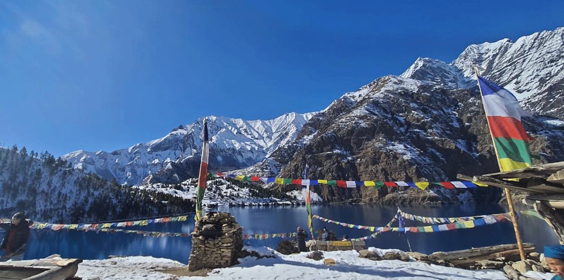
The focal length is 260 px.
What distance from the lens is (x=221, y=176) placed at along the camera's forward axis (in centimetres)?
1547

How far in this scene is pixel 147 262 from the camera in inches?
547

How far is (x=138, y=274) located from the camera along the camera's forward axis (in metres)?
11.4

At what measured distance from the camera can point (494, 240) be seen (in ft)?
140

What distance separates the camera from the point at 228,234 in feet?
40.5

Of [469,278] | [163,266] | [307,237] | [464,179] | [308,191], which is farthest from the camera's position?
[308,191]

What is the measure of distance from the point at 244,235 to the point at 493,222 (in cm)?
1490

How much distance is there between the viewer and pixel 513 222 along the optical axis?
982cm

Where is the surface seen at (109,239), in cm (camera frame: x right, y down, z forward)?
(-3793, 2182, 5722)

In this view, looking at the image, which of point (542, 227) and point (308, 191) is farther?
point (542, 227)

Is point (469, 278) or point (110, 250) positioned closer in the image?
point (469, 278)

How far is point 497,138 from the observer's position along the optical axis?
381 inches

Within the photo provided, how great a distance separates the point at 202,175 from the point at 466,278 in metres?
12.6

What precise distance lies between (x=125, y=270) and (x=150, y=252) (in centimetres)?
2975

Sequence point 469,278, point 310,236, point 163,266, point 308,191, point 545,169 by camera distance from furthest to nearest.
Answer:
point 310,236
point 308,191
point 163,266
point 469,278
point 545,169

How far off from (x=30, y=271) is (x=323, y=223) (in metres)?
68.9

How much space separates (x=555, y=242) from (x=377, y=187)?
151ft

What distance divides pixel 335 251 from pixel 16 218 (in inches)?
536

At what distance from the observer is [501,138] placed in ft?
31.5

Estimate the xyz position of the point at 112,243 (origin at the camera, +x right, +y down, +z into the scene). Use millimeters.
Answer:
(-32930, 20155, 50594)

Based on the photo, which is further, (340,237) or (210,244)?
(340,237)

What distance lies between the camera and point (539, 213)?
18.4 ft

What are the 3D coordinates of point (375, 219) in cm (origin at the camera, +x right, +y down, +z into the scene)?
(2850, 2429, 7975)
